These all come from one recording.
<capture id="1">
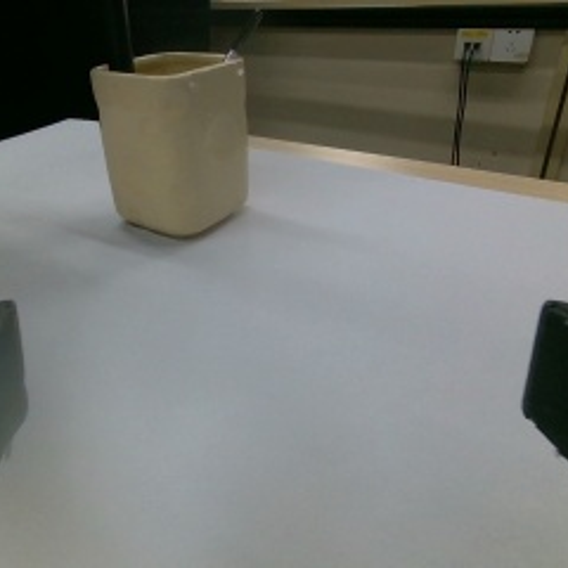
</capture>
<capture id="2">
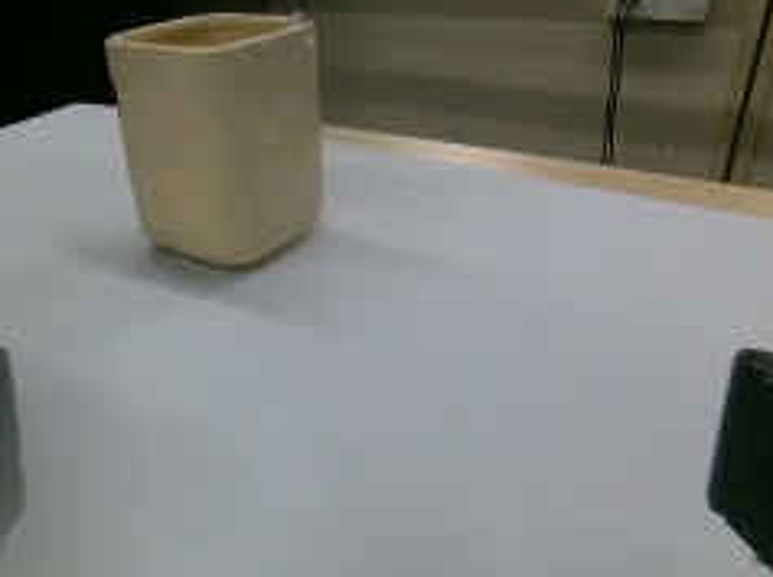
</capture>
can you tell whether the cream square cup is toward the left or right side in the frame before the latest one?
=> left
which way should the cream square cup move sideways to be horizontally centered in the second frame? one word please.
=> right
